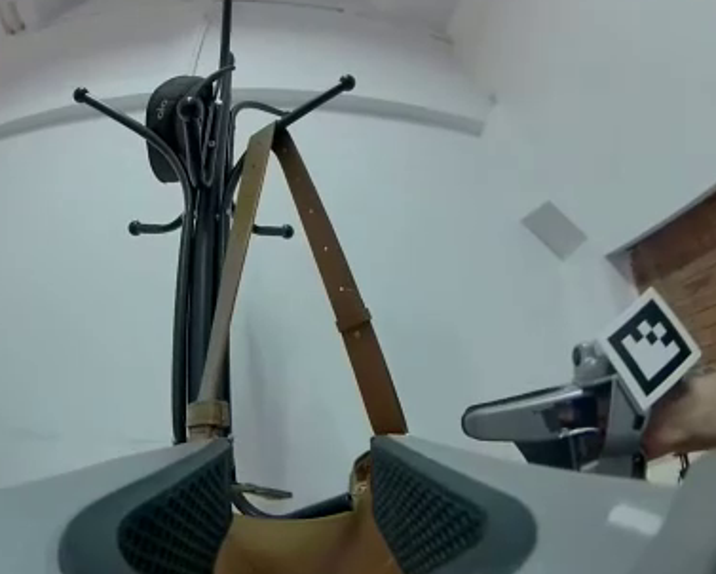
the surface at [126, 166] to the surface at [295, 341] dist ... 782mm.
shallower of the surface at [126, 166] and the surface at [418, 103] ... The surface at [126, 166].
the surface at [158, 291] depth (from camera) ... 589mm.
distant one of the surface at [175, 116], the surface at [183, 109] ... The surface at [175, 116].
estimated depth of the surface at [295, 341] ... 651mm.
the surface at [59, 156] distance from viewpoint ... 634mm.
